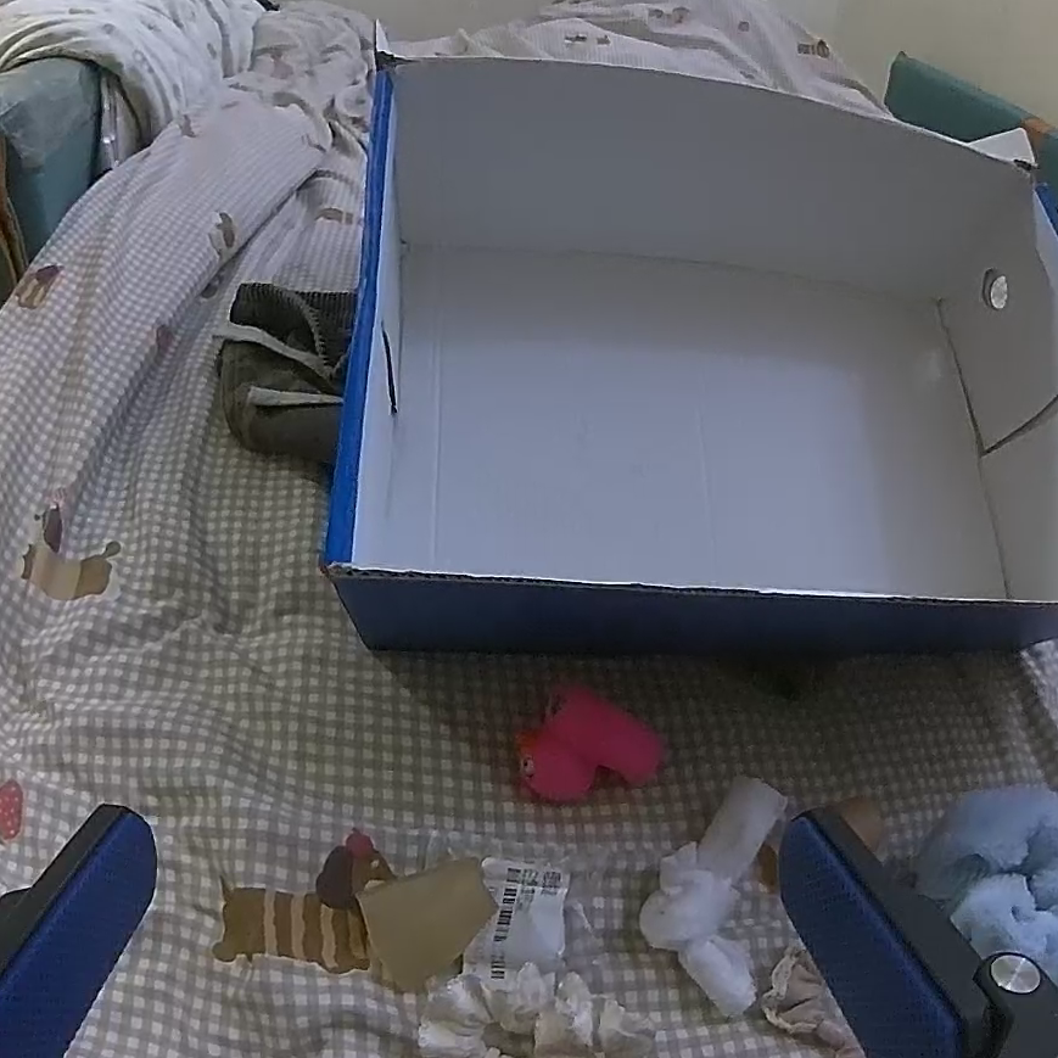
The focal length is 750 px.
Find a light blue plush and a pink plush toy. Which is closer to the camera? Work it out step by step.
Light blue plush: pixel (1019, 865), depth ≈ 20.5 cm
Pink plush toy: pixel (586, 738), depth ≈ 25.1 cm
Comparison: 20.5 < 25.1
Answer: light blue plush
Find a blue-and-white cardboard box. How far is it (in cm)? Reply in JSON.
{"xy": [707, 364], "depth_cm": 35.0}
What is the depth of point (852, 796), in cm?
26.5
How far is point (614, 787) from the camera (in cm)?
26.8
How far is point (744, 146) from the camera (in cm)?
28.8
